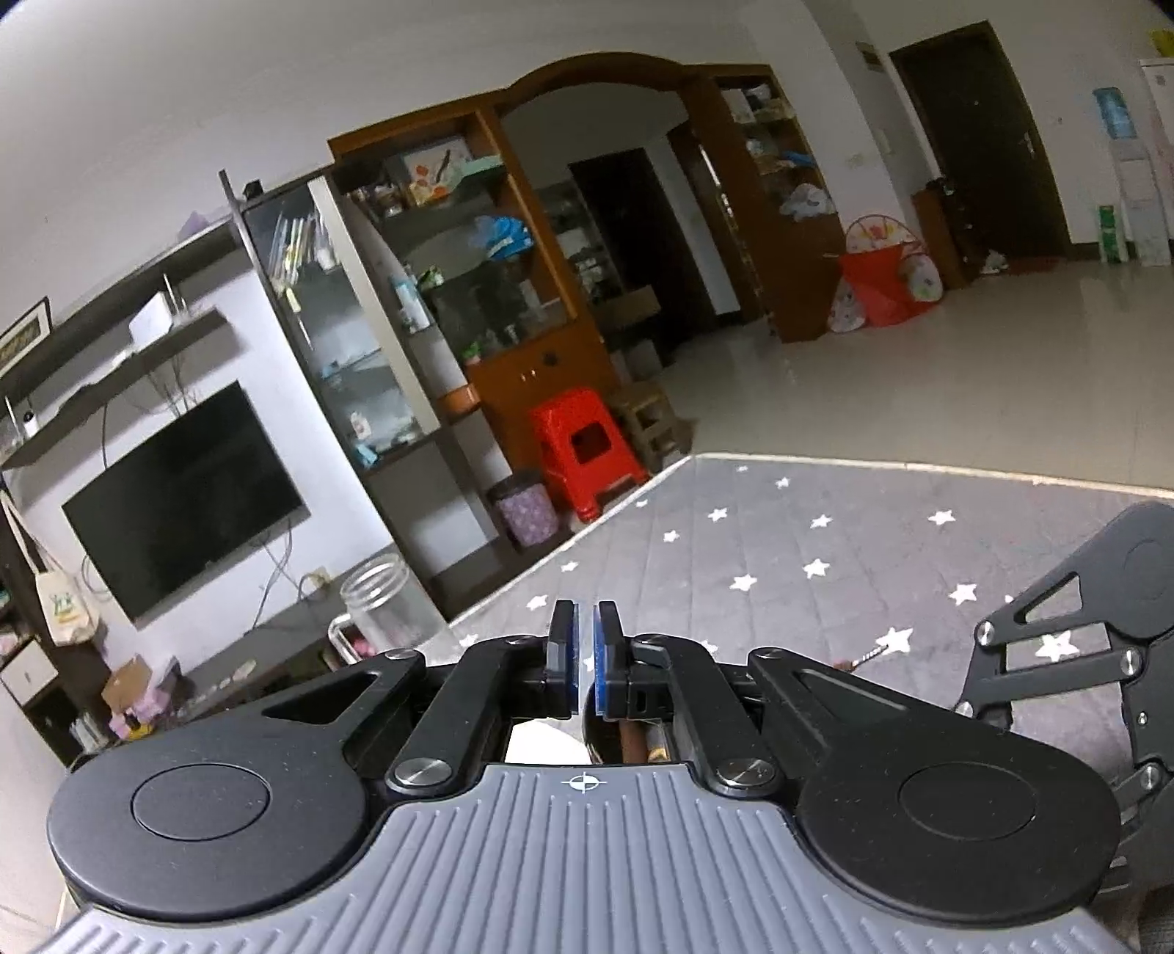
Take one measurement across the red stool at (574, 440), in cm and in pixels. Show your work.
Physical size ≈ 44.3 cm
Edges: (549, 400), (606, 490)
Apparent size = sqrt((606 - 549)^2 + (490 - 400)^2) = 107 px
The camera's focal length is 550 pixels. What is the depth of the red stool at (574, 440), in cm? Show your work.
Depth = focal length * physical size / apparent size = 550 * 44.3 / 107 = 227.7 cm
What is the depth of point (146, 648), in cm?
174.1
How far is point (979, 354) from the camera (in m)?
2.006
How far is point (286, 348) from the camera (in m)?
1.903
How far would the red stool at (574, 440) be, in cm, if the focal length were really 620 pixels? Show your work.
Depth = focal length * physical size / apparent size = 620 * 44.3 / 107 = 256.7 cm
